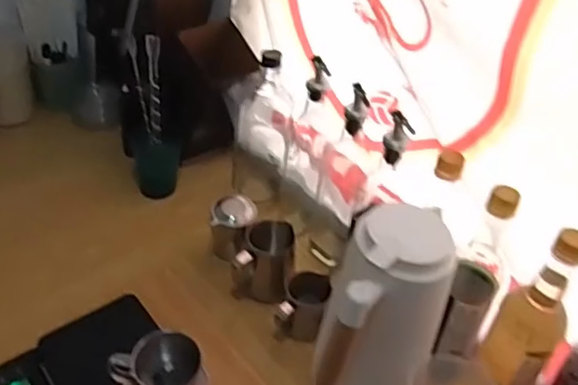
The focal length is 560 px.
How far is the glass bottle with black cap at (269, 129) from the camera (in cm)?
88.2
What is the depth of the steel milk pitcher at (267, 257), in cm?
75.7
